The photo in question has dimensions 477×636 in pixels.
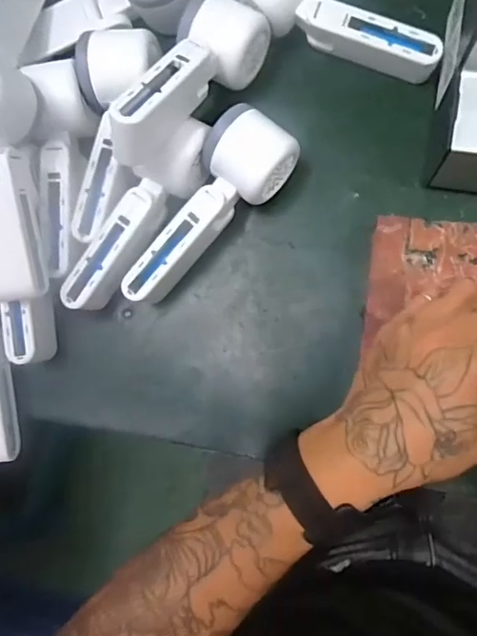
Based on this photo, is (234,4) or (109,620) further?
(234,4)

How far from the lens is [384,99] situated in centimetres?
40.1

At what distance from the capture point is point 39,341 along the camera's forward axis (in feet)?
1.354

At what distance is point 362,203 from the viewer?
0.408 meters

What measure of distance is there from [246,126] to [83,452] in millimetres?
775

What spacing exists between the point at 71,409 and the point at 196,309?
127 millimetres

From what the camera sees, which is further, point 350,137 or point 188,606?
point 350,137

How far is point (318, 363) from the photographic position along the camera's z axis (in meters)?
0.413

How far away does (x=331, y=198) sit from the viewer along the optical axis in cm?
41.3

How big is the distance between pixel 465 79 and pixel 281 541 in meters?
0.305

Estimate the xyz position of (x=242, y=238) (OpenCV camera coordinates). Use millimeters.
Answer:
(4, -64, 423)

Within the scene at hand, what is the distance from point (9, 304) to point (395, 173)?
30.8 cm

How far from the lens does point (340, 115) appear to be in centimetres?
40.9

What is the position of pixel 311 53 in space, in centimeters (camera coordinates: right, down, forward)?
(6.0, -21.3, 41.7)

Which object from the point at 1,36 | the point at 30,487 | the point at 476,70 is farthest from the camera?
the point at 30,487

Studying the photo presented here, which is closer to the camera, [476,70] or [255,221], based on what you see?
[476,70]

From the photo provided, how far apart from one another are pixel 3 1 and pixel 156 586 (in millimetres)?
409

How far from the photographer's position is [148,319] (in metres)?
0.433

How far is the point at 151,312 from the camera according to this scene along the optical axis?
434mm

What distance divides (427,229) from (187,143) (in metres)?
0.184

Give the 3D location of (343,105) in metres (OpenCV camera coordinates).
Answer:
(0.083, -0.168, 0.409)

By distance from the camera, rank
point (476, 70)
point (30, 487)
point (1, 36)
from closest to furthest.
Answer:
point (476, 70), point (1, 36), point (30, 487)

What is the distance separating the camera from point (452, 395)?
0.909 feet
